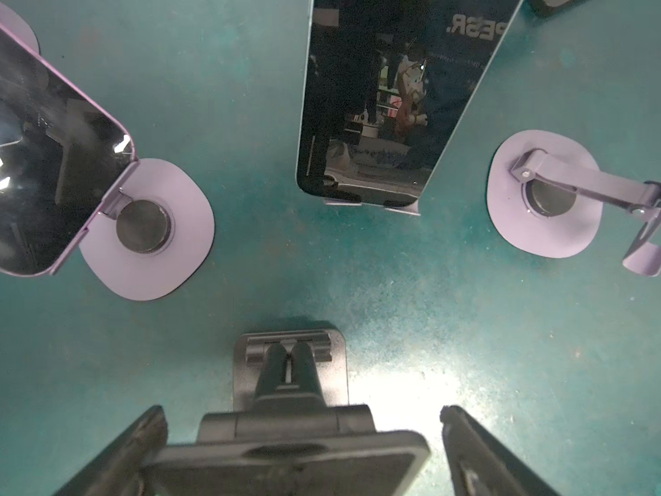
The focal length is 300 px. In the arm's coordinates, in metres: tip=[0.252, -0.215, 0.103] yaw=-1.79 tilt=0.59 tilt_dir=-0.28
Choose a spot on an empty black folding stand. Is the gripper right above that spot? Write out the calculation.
Empty black folding stand: at (286, 480)
Spot straight below the gripper: (299, 427)
Error right in the picture ≈ -0.004 m
Error up in the picture ≈ -0.003 m
Picture right, in the arm's axes = (cos(yaw), sin(yaw)) = (cos(-1.79), sin(-1.79)) = (-0.217, -0.976)
Picture up, in the arm's axes = (-sin(yaw), cos(yaw)) = (0.976, -0.217)
Move = error right × picture right + error up × picture up = -0.004 × (-0.217, -0.976) + (-0.003) × (0.976, -0.217) = (-0.002, 0.005) m
Target = tip + move = (0.252, -0.215) + (-0.002, 0.005) = (0.250, -0.210) m
Length of the move = √((-0.002)² + 0.005²) = 0.005 m
Lined up (within 0.02 m)? 0.005 < 0.02, so yes
